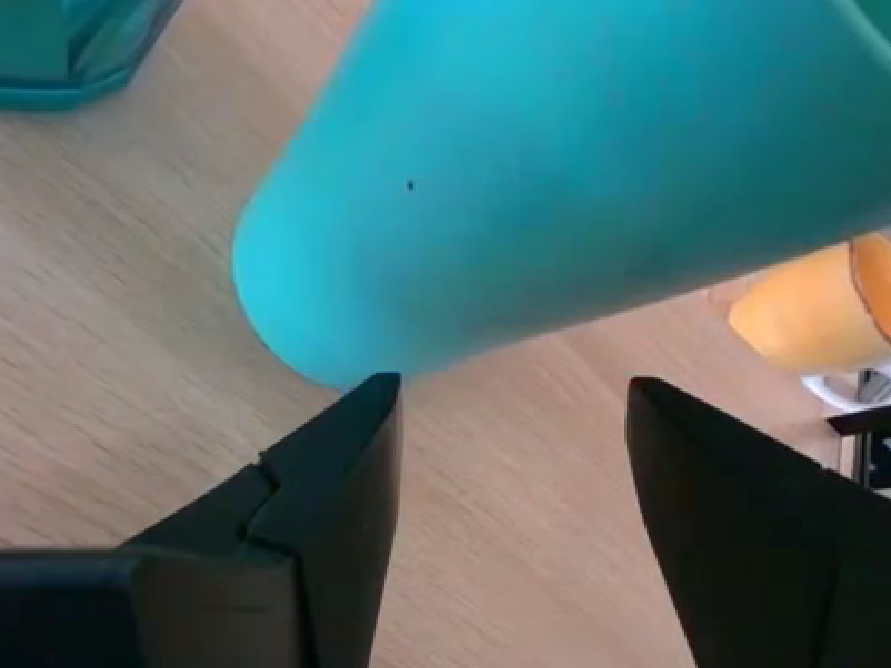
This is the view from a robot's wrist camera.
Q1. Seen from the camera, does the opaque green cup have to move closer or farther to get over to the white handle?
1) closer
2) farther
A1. 2

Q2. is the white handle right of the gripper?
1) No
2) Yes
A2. 2

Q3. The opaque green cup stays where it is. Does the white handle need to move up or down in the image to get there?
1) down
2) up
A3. 2

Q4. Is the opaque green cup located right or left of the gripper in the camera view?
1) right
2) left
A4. 1

